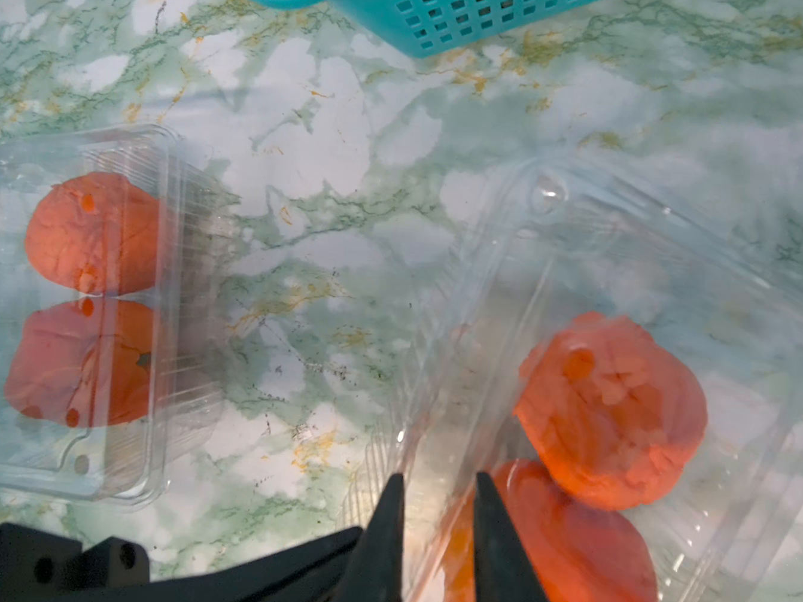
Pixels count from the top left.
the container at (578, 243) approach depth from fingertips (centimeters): 12.8
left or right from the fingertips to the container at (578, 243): right
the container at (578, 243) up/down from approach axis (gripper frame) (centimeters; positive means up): +0.6
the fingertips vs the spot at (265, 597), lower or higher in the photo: higher
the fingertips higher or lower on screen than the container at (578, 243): lower
